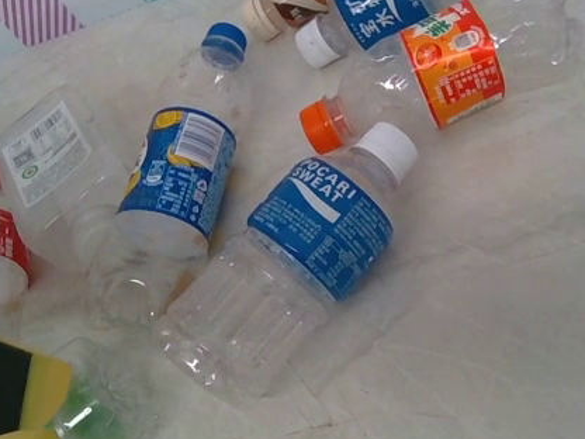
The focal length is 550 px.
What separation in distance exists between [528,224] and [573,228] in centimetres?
2.1

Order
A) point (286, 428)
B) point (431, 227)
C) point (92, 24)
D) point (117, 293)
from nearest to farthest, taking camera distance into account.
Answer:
1. point (286, 428)
2. point (431, 227)
3. point (117, 293)
4. point (92, 24)

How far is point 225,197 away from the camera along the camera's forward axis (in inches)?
14.94

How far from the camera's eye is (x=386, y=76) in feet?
0.980

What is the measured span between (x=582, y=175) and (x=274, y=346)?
178 millimetres

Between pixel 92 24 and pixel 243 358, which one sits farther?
pixel 92 24

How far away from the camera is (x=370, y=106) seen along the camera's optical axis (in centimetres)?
30.4

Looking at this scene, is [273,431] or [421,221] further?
[421,221]

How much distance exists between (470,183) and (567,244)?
63mm

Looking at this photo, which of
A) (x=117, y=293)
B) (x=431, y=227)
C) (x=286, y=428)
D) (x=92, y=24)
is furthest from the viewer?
(x=92, y=24)

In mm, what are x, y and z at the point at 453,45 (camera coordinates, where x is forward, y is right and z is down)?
(283, 83, -89)

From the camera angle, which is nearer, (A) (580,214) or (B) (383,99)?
(A) (580,214)

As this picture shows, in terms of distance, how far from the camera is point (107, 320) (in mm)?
336

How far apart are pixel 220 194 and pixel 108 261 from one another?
7.8 centimetres

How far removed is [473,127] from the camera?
32.0 cm

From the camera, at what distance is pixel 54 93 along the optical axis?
445 millimetres

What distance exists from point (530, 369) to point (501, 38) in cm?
16.4

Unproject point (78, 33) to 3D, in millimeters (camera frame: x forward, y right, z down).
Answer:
(614, -228, -198)

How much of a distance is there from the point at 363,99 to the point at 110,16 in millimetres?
426

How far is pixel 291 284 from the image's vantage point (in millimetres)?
261

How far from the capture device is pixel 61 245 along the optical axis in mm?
373

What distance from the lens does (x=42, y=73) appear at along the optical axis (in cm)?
60.0

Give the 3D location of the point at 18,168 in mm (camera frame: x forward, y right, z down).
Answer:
(414, -197, -37)
